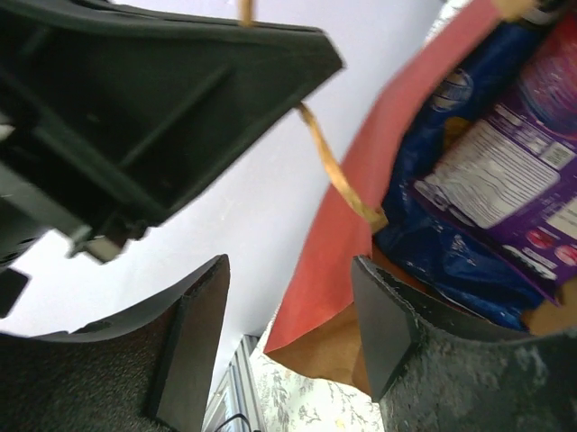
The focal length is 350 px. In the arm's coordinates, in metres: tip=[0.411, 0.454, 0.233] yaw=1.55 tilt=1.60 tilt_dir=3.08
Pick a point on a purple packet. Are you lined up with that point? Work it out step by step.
Purple packet: at (532, 180)
Spot straight below the gripper: (290, 264)
Error right in the picture ≈ 0.063 m
Error up in the picture ≈ 0.074 m
Picture right, in the arm's axes = (cos(yaw), sin(yaw)) = (cos(1.55), sin(1.55)) = (0.021, 1.000)
Picture up, in the arm's axes = (-sin(yaw), cos(yaw)) = (-1.000, 0.021)
Move = error right · picture right + error up · picture up = 0.063 · (0.021, 1.000) + 0.074 · (-1.000, 0.021) = (-0.073, 0.065) m
Goal = tip + move = (0.411, 0.454) + (-0.073, 0.065) = (0.338, 0.519) m
Length of the move = √((-0.073)² + 0.065²) = 0.098 m
Lined up (within 0.02 m)? 0.098 ≥ 0.02, so no
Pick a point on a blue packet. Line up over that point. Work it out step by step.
Blue packet: at (433, 244)
Spot straight below the gripper: (290, 264)
Error right in the picture ≈ -0.024 m (measured parallel to the ground, though from here the point appears right of the landing spot)
Error up in the picture ≈ 0.091 m
Picture right, in the arm's axes = (cos(yaw), sin(yaw)) = (cos(1.55), sin(1.55)) = (0.021, 1.000)
Picture up, in the arm's axes = (-sin(yaw), cos(yaw)) = (-1.000, 0.021)
Move = error right · picture right + error up · picture up = -0.024 · (0.021, 1.000) + 0.091 · (-1.000, 0.021) = (-0.092, -0.022) m
Goal = tip + move = (0.411, 0.454) + (-0.092, -0.022) = (0.319, 0.432) m
Length of the move = √((-0.092)² + (-0.022)²) = 0.095 m
Lined up already (within 0.02 m)? 0.095 ≥ 0.02, so no
